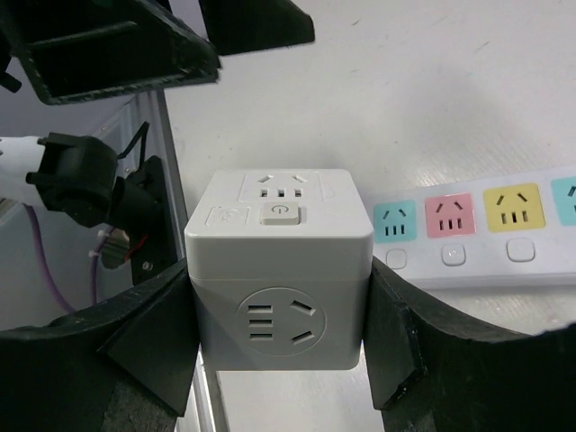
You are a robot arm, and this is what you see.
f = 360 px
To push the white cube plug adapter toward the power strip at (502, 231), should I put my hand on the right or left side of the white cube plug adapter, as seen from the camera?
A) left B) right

A)

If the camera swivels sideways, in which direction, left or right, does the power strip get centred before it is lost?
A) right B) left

A)

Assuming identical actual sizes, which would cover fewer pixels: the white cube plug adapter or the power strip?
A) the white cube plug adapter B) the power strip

B)

